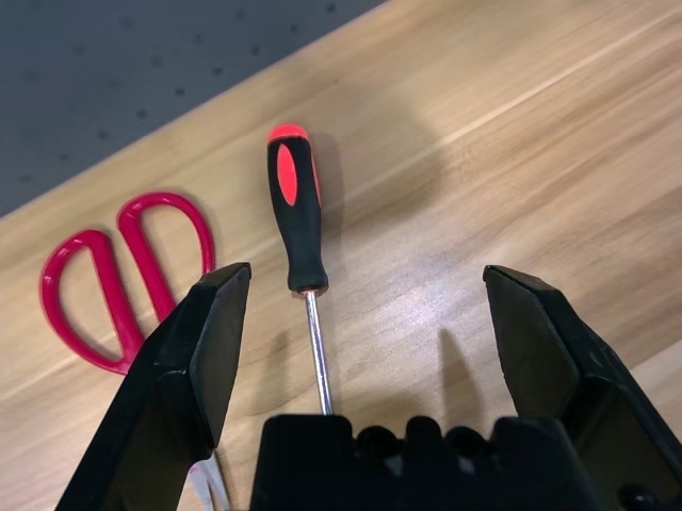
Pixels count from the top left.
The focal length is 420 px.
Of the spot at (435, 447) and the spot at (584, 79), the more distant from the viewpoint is the spot at (584, 79).
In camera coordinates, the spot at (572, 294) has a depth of 19.1 cm.
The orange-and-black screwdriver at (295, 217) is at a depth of 20.6 cm.
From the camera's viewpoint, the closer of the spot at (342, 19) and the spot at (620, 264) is the spot at (620, 264).
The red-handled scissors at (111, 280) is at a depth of 21.9 cm.
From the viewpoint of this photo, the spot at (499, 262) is 20.0 cm away.
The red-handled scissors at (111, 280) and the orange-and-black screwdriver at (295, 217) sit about 10.4 cm from each other.
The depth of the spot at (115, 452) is 6.4 cm.
